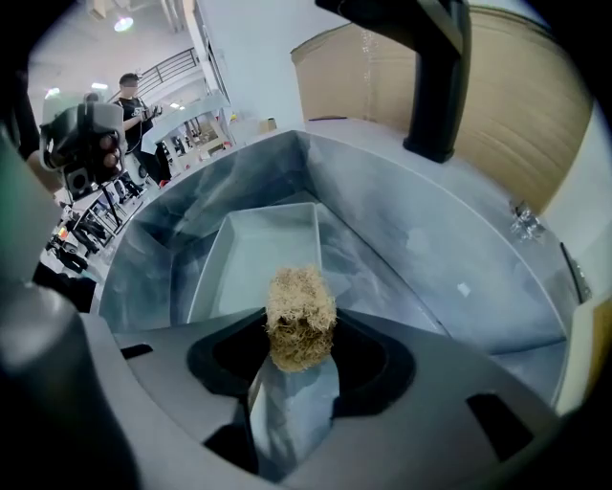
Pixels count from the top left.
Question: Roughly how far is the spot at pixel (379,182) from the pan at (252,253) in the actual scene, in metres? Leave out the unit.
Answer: 0.204

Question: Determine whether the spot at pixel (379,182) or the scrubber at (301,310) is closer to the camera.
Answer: scrubber at (301,310)

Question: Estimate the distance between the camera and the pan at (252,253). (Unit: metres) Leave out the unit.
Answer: 0.229

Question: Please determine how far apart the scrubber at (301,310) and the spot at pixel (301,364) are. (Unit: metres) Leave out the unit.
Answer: 0.043

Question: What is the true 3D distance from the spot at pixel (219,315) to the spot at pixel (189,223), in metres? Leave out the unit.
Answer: 0.183

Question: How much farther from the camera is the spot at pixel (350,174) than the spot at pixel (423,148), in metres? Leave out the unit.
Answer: 0.063

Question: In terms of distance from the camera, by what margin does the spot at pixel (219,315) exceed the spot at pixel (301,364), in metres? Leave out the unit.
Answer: 0.088

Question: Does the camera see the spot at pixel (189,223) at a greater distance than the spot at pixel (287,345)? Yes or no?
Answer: yes

